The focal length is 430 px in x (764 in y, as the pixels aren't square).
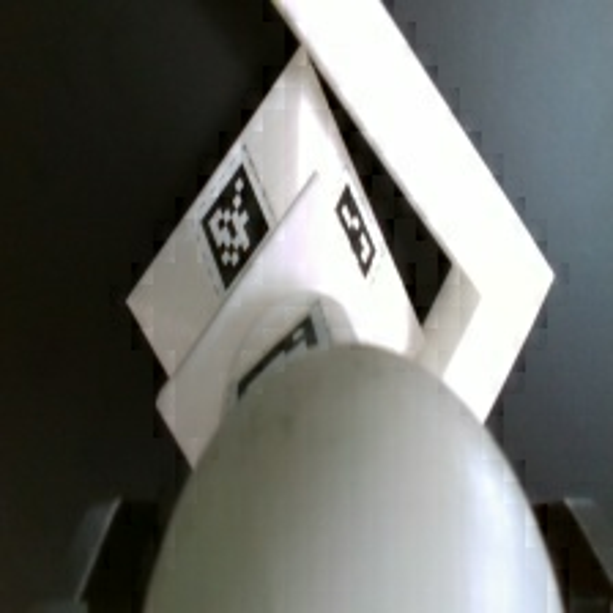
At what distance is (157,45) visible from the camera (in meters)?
0.16

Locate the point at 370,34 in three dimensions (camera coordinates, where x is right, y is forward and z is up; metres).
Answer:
(0.019, 0.139, 0.048)

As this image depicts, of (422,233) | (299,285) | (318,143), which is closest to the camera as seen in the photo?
(299,285)

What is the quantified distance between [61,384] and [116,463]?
0.03m

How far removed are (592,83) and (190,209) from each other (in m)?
0.16

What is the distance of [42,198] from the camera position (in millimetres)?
169

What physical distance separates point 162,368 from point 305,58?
0.304 ft

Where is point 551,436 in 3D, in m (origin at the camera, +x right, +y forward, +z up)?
(0.109, 0.198, -0.035)

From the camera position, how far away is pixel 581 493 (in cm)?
20.3

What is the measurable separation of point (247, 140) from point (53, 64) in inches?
2.95

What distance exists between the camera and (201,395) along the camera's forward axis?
0.394 feet

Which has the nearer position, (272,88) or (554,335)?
(272,88)

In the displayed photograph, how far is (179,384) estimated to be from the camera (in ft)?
0.40

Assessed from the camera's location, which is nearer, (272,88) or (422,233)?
(272,88)

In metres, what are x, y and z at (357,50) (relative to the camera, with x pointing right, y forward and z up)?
(0.015, 0.140, 0.046)

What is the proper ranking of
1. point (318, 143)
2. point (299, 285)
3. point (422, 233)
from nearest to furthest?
point (299, 285), point (318, 143), point (422, 233)

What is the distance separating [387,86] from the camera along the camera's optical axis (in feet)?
0.47

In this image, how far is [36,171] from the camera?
16.8cm

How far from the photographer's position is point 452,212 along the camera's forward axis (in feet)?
0.49

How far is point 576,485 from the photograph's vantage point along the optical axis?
0.663 ft

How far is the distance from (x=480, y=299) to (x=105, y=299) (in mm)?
146

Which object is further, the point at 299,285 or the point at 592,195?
the point at 592,195

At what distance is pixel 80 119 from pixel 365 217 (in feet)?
0.36
